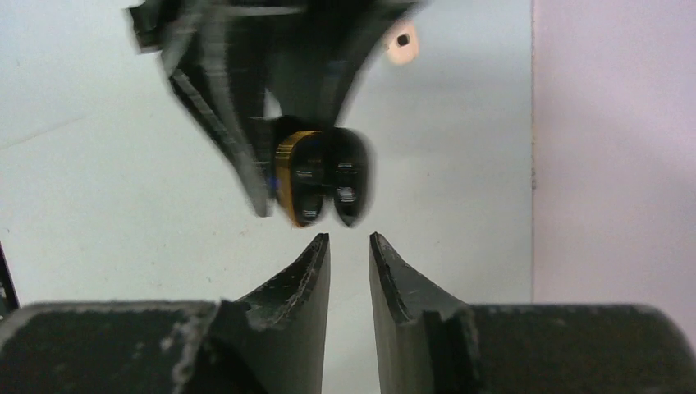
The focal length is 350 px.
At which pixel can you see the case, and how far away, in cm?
[308, 176], 15.1 cm

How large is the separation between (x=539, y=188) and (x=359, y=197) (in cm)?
59.4

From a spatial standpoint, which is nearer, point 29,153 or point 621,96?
point 29,153

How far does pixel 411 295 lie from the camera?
81 millimetres

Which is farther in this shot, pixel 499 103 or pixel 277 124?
pixel 499 103

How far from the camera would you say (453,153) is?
1.720 feet

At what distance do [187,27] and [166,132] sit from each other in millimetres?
242

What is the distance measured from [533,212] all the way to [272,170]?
2.068ft

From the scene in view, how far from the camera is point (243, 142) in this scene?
0.458ft

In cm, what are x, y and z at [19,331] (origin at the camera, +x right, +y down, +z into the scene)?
(-3.1, 1.2, 3.3)

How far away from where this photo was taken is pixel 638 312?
0.034 metres

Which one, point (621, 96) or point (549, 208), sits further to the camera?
point (549, 208)

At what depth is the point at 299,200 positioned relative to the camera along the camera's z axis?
6.23 inches

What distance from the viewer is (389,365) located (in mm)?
93

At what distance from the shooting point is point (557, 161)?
61.3cm

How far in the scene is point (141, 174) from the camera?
12.69 inches

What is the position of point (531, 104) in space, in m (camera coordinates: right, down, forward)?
(0.313, -0.163, 0.610)

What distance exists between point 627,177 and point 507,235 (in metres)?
0.194
